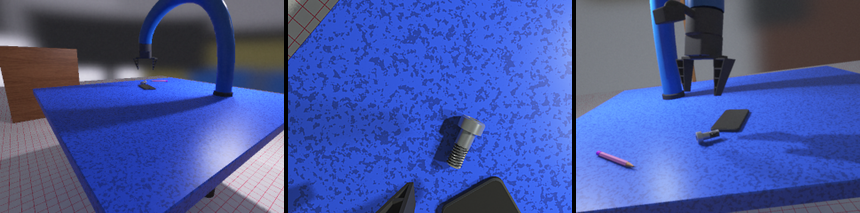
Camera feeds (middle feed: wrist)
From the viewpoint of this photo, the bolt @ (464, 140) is 8.6 inches away.
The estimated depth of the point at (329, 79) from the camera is 9.7 inches.
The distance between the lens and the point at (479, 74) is 9.1 inches.
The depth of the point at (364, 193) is 9.9 inches.
